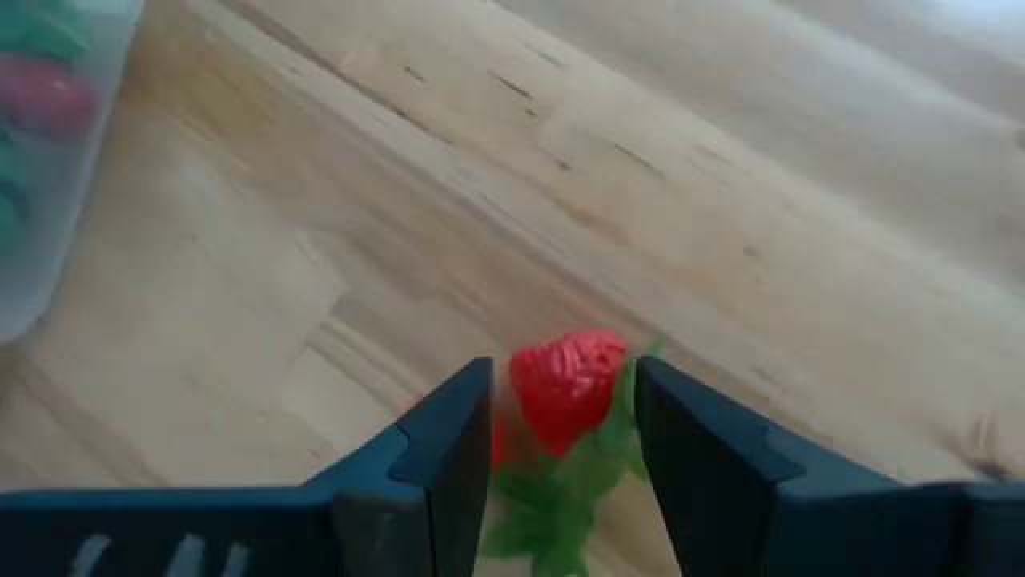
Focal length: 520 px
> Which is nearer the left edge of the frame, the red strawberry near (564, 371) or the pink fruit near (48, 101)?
the pink fruit
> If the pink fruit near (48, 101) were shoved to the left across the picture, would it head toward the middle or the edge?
the edge
